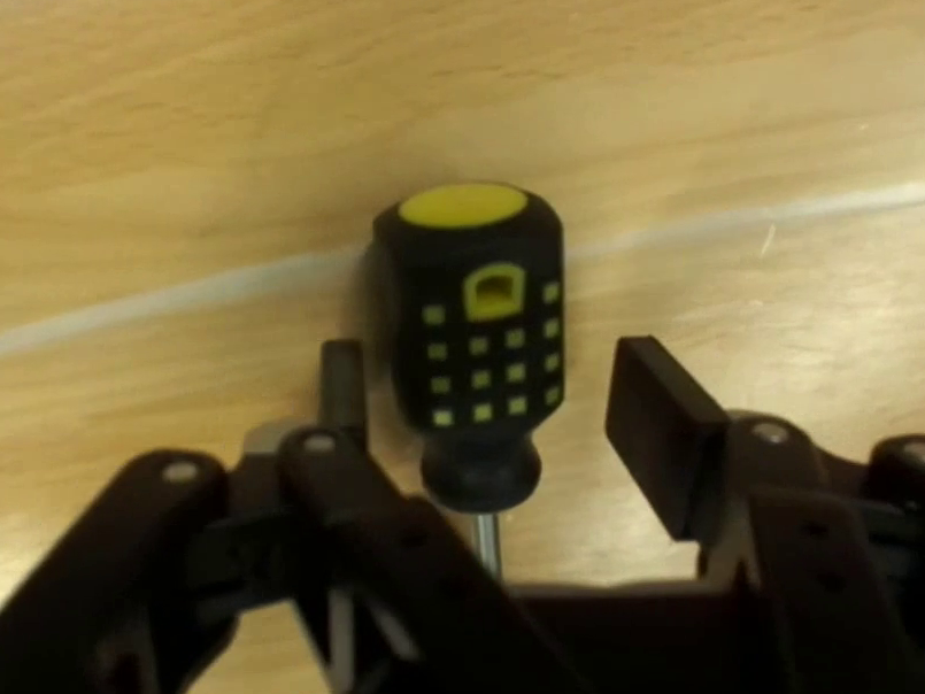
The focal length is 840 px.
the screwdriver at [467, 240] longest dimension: 3 inches
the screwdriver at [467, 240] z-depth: 6 inches
